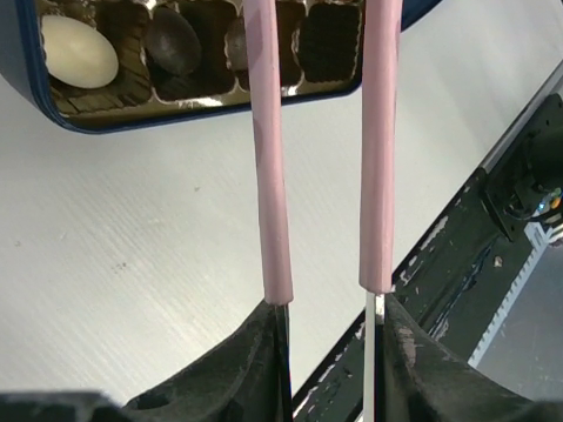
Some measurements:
(1) Compute the depth of point (455, 208) in camera coordinates. Round it.
Solution: 46 cm
(2) If you stretched a string from point (175, 176) straight to point (501, 233), how long would it be? Round it.
Solution: 33 cm
(3) How far is point (38, 206) from me, looking through this camera? Round it.
Solution: 28 cm
(4) How far is point (24, 207) from where the picture was taken? Round it.
Solution: 28 cm
(5) Quick one: point (175, 176) or point (501, 233), which is farther out from the camera?
Solution: point (501, 233)
(6) Not the pixel distance, the real one: how far is point (38, 206) from point (480, 146)? Round it.
Solution: 39 cm
